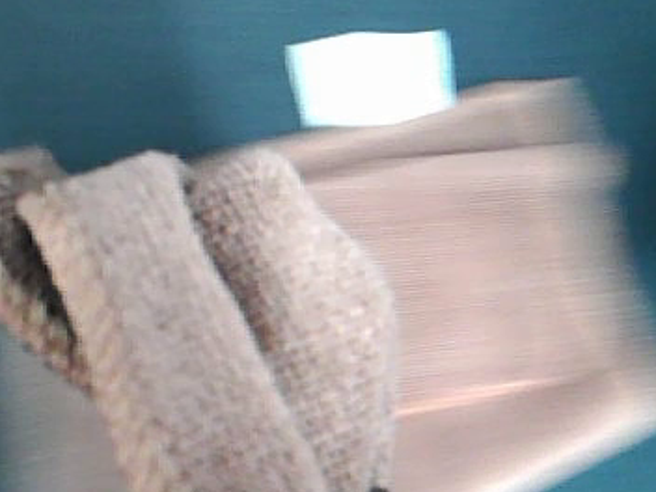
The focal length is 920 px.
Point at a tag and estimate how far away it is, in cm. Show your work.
Pixel: (369, 73)
Opposite edges: (369, 32), (372, 125)
Span in the image = √((372 − 369)² + (125 − 32)²) = 93 px
Real span ≈ 3.0 cm
Depth = focal length × real span ÷ span in the image = 920 × 3.0 ÷ 93 = 29.7 cm
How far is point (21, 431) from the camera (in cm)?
25.2
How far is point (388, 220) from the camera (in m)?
0.294
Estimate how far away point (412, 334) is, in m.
0.295
